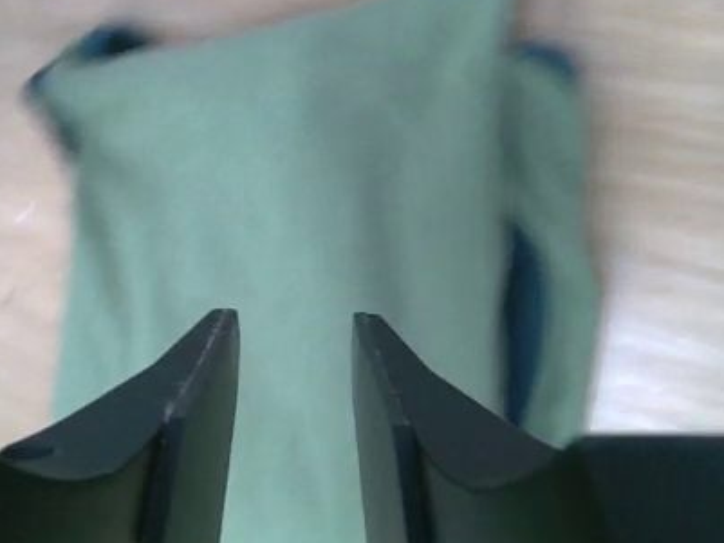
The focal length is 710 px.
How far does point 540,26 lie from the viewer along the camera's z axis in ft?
0.796

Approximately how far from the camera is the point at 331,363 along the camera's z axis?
0.308m

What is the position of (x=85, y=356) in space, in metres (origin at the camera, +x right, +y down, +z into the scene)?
(-0.152, 0.047, 0.378)

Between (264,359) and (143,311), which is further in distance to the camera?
(143,311)

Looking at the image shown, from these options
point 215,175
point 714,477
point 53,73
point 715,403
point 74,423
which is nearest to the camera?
point 714,477

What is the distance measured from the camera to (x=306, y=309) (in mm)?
308

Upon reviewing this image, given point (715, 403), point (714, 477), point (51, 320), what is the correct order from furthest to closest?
point (51, 320), point (715, 403), point (714, 477)

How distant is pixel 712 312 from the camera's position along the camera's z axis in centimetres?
23.8

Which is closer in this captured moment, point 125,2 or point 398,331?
point 398,331

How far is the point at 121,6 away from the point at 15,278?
17.3 cm

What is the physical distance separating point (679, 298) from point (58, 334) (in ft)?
1.022

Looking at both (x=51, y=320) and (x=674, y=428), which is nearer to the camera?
(x=674, y=428)

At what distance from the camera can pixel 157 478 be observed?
0.215 feet

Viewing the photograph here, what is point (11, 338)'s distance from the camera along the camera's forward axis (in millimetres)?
406

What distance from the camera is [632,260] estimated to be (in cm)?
24.5

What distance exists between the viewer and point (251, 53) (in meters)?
0.295

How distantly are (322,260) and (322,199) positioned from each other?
2.6cm

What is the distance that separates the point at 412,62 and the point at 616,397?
141 mm

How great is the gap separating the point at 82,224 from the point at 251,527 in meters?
0.177

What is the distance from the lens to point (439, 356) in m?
0.283

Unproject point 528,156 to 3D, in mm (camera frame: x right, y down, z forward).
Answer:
(58, -41, 252)

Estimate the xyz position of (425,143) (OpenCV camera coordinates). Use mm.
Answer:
(24, -49, 269)
